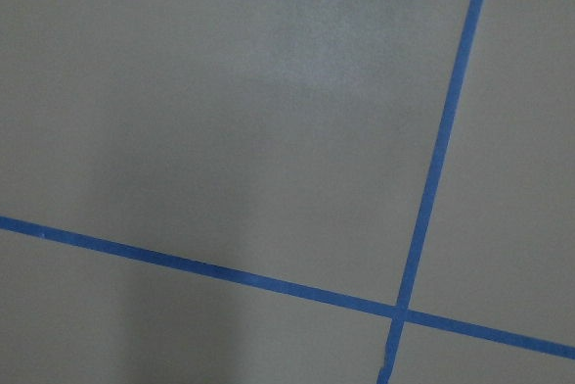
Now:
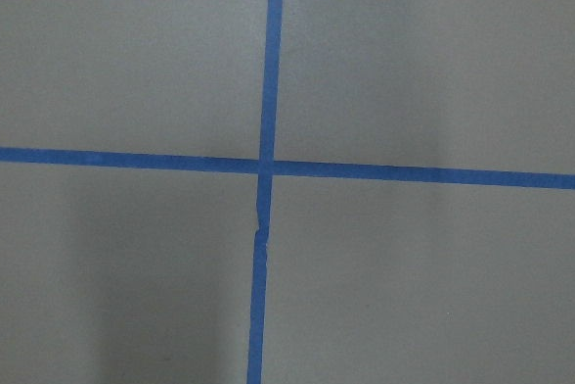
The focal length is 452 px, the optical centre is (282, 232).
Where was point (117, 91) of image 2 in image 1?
[281, 223]
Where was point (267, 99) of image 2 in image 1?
[409, 253]
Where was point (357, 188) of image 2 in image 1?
[472, 343]
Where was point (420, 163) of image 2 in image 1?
[530, 331]
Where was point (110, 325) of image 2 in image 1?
out of view
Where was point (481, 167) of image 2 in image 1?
out of view
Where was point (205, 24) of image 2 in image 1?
[368, 181]
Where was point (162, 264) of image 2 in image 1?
[292, 380]
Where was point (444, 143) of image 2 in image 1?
[552, 318]
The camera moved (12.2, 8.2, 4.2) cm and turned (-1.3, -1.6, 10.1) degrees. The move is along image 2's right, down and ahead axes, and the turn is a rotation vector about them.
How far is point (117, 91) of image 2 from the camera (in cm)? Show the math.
In image 1: (281, 223)
Lens distortion: small
Corrected for the turn = (281, 223) rotated by (1.3, 1.6, -10.1) degrees = (291, 212)
Disparity in x = 291 - 117 = 174 px
Pixels from centre = 291 - 282 = 9 px
Depth = (focal length * move right - pixels from centre * move ahead) / disparity = (452 * 12.2 - 9 * 4.2) / 174 = (5514.4 - 37.8) / 174 = 5476.6 / 174 = 31.5 cm
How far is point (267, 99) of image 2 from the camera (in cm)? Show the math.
In image 1: (409, 253)
Lens distortion: small
Corrected for the turn = (409, 253) rotated by (1.3, 1.6, -10.1) degrees = (423, 219)
Disparity in x = 423 - 267 = 156 px
Pixels from centre = 423 - 282 = 141 px
Depth = (focal length * move right - pixels from centre * move ahead) / disparity = (452 * 12.2 - 141 * 4.2) / 156 = (5514.4 - 592.2) / 156 = 4922.2 / 156 = 31.6 cm
